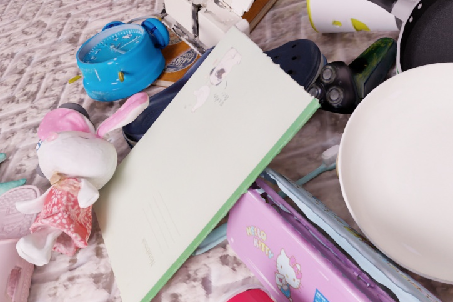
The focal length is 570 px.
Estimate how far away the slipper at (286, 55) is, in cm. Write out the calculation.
Opposite edges: (122, 128), (325, 60)
Physical size across the line of sight ≈ 24.3 cm
Size in the image = sqrt((325 - 122)^2 + (128 - 60)^2) = 214 px
Depth = focal length * physical size / size in the image = 570 * 24.3 / 214 = 64.7 cm
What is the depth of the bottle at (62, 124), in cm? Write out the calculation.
Opposite edges: (36, 170), (90, 119)
Physical size across the line of sight ≈ 9.3 cm
Size in the image = sqrt((90 - 36)^2 + (170 - 119)^2) = 74 px
Depth = focal length * physical size / size in the image = 570 * 9.3 / 74 = 71.6 cm
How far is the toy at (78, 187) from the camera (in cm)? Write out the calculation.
Opposite edges: (138, 92), (68, 255)
Physical size across the line of sight ≈ 18.6 cm
Size in the image = sqrt((138 - 68)^2 + (255 - 92)^2) = 177 px
Depth = focal length * physical size / size in the image = 570 * 18.6 / 177 = 59.9 cm
